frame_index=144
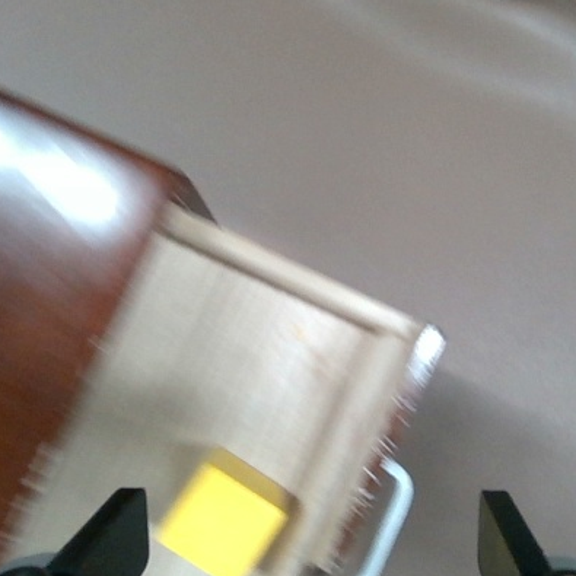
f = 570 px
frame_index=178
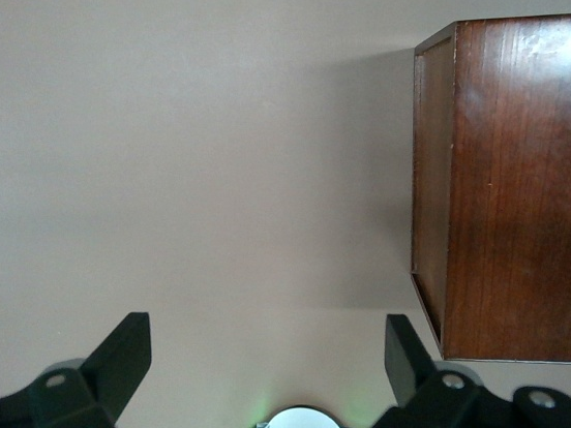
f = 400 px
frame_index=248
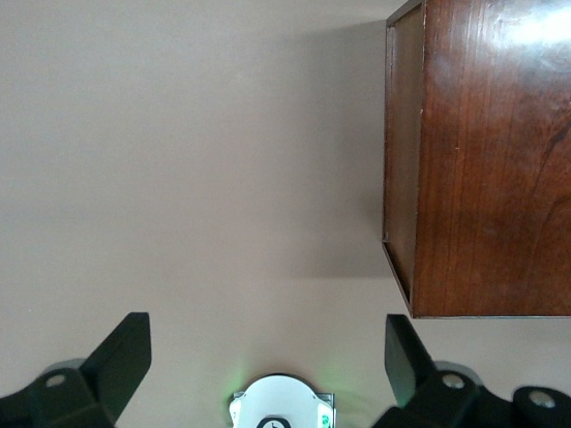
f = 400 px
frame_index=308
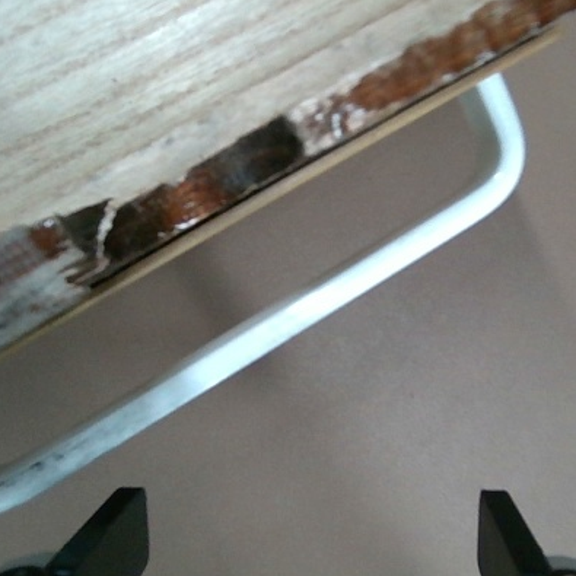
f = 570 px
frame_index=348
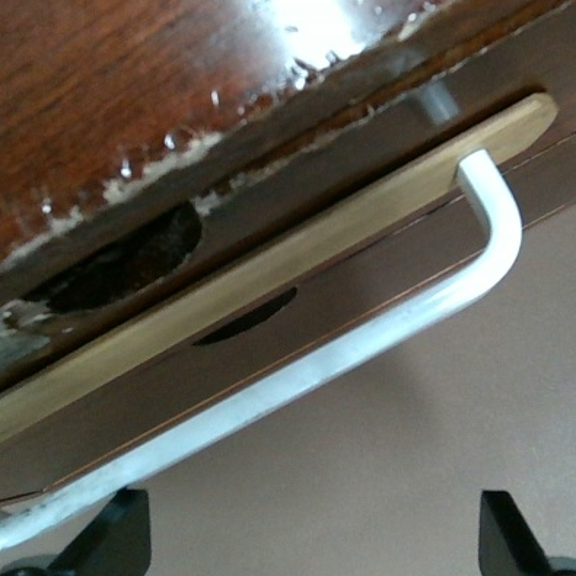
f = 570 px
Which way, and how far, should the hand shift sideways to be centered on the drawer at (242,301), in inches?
0.7 inches to the left.

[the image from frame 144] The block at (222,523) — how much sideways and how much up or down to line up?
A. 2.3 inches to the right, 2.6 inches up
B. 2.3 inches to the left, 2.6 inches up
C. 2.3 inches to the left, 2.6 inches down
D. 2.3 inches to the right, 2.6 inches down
C

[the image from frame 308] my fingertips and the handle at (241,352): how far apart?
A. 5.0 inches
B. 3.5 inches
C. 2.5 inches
C

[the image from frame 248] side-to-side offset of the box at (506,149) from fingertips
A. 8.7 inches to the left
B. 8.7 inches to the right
B

